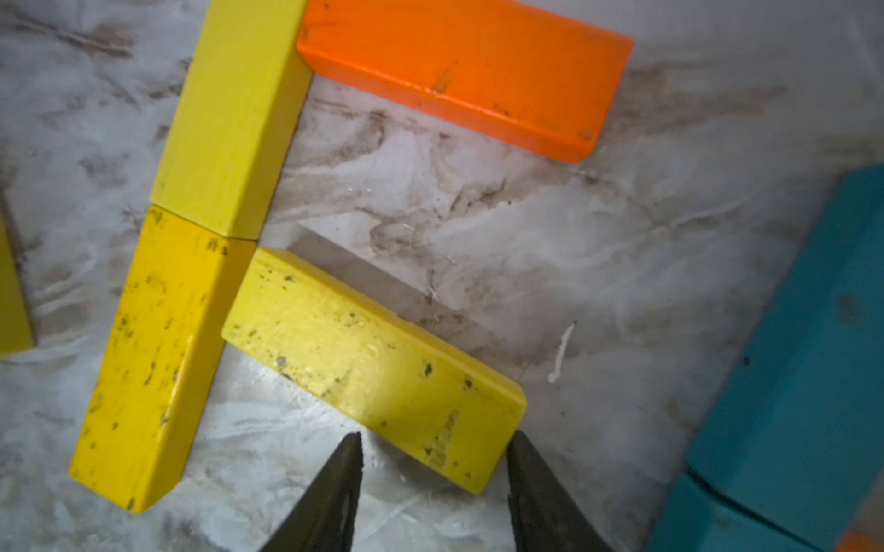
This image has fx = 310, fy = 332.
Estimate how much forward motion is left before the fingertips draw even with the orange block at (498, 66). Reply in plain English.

The orange block at (498, 66): 3.7 centimetres.

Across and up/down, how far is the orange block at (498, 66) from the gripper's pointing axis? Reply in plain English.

It's 1.6 centimetres right and 9.8 centimetres up.

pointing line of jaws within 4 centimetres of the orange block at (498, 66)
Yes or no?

no

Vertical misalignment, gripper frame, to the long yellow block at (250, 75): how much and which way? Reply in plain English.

I'd say 9.6 centimetres up.

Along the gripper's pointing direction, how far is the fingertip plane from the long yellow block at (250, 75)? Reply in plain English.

Approx. 4.3 centimetres.

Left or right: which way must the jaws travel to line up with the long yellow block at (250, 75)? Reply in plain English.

It's left for the long yellow block at (250, 75).

